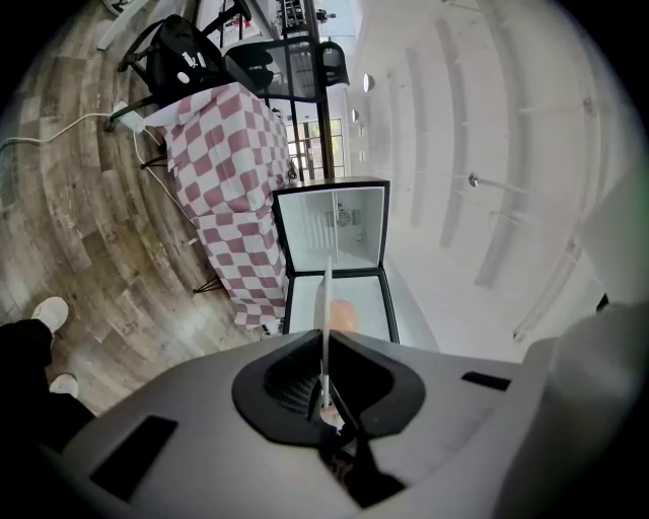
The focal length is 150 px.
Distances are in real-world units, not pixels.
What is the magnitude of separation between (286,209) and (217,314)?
1.098 metres

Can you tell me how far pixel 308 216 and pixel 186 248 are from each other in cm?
86.8

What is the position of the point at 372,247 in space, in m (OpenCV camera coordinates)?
(0.247, -0.053, 0.750)

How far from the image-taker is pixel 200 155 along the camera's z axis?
1.288ft

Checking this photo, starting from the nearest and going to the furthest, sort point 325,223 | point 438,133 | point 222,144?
point 222,144
point 325,223
point 438,133

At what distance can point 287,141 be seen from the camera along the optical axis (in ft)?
2.692

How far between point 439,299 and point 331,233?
252.6 centimetres

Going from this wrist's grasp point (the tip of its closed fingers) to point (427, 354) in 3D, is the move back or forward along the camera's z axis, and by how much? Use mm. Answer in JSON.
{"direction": "back", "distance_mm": 48}

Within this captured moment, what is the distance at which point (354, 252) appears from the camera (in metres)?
0.828

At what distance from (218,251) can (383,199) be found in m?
0.724

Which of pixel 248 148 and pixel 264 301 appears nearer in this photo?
pixel 248 148

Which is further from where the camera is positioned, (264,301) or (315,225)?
(315,225)

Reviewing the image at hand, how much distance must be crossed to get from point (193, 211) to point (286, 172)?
1.755ft

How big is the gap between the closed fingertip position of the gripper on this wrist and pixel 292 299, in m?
0.550

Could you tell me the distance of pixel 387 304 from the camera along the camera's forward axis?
590 mm

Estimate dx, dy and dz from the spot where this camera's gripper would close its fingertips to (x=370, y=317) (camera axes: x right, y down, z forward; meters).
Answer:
(0.179, 0.185, 0.464)

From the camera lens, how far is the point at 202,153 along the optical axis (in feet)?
1.278

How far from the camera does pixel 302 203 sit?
2.523 ft

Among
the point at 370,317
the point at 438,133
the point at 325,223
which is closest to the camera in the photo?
the point at 370,317

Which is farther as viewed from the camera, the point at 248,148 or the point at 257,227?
the point at 257,227

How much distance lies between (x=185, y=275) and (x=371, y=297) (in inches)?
45.19

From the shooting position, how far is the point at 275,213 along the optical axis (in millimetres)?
610

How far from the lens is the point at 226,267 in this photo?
25.11 inches

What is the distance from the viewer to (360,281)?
26.55 inches

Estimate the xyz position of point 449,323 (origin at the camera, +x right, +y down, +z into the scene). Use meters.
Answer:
(1.962, 1.025, 1.880)

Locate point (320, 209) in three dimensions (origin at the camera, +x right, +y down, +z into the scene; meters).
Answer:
(-0.015, -0.260, 0.788)

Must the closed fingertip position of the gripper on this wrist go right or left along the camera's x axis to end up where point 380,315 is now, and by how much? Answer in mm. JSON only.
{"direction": "right", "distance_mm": 221}
